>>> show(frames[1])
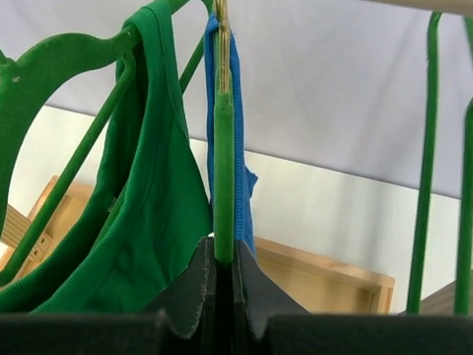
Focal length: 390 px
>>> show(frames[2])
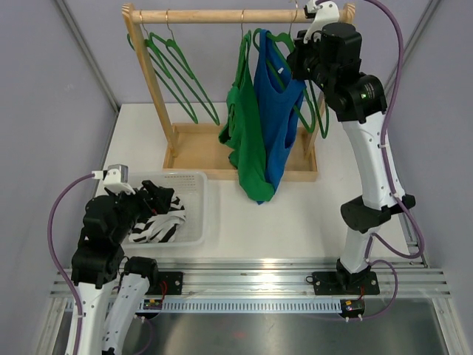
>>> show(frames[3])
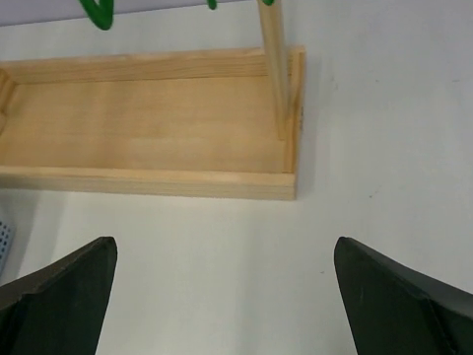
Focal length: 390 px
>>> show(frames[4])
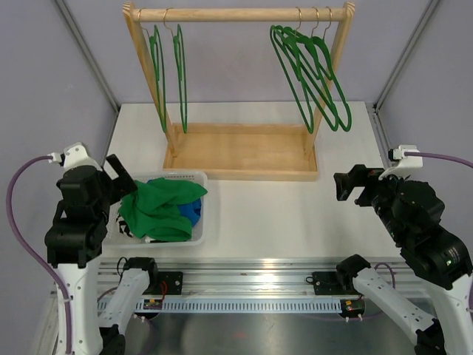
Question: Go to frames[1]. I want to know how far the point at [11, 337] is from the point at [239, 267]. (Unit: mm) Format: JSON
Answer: {"estimate_mm": 80}

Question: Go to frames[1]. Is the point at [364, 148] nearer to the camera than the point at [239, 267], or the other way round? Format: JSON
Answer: {"estimate": "point at [239, 267]"}

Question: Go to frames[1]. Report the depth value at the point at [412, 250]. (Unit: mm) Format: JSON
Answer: {"estimate_mm": 602}

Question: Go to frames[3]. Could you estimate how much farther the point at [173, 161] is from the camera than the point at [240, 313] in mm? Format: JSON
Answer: {"estimate_mm": 122}

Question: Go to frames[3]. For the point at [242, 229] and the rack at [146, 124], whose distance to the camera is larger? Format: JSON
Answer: {"estimate": "rack at [146, 124]"}

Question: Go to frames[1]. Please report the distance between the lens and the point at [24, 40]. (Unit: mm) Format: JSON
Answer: {"estimate_mm": 629}

